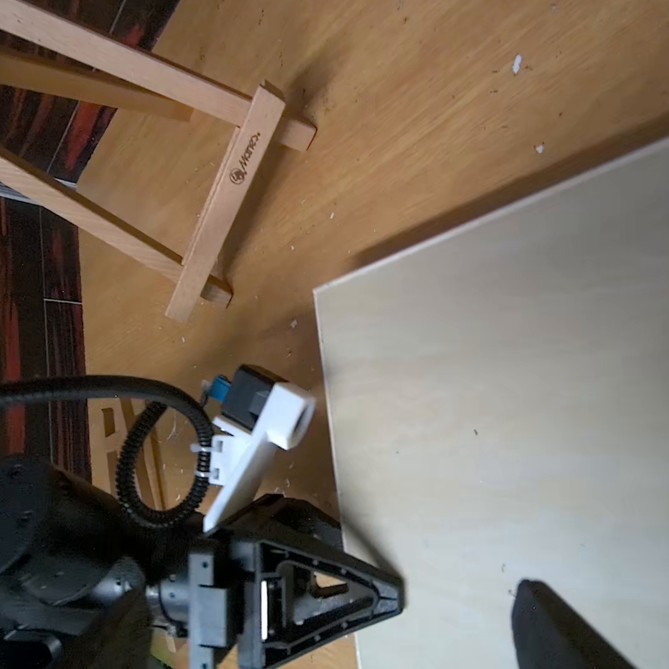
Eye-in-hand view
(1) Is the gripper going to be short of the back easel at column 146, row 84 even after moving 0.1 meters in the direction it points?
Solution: Yes.
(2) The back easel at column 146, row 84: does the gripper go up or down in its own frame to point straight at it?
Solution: Up.
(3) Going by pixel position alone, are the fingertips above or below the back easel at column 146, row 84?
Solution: Below.
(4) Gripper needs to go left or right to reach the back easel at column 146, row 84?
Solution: left
